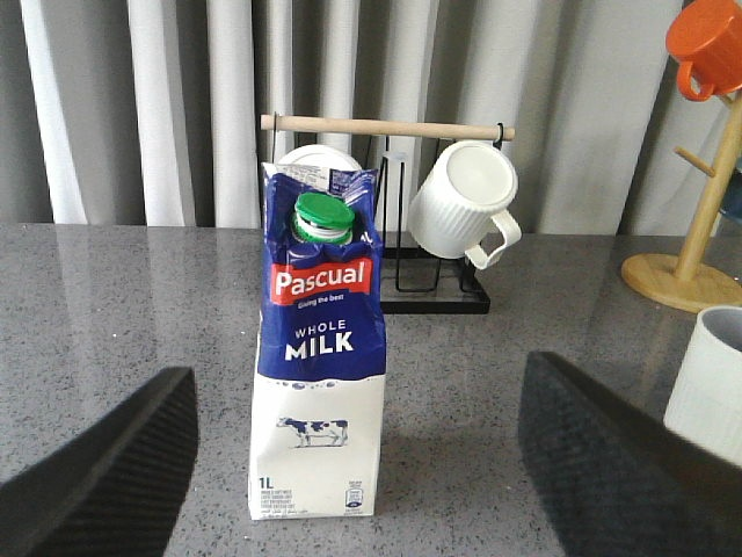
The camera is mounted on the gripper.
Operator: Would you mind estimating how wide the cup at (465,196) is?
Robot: 9.9 cm
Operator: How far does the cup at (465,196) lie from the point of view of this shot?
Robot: 49.6 cm
